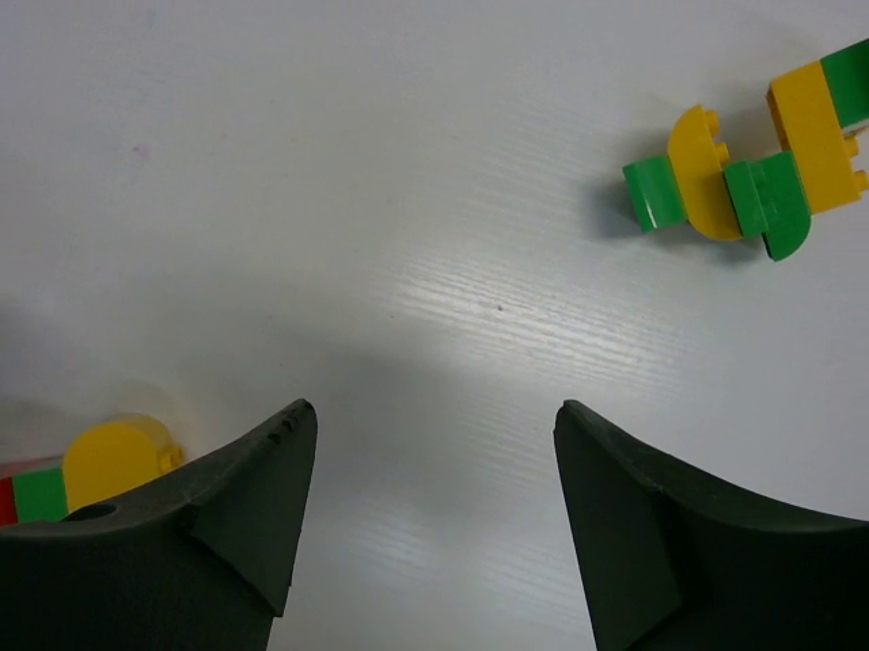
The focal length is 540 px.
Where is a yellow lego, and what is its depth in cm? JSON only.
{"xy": [698, 162], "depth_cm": 23.8}
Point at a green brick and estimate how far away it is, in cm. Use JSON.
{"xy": [41, 494], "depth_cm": 23.4}
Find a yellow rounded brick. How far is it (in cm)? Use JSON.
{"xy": [122, 453], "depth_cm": 23.6}
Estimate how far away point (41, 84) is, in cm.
26.3
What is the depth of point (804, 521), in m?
0.064
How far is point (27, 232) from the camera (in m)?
0.263
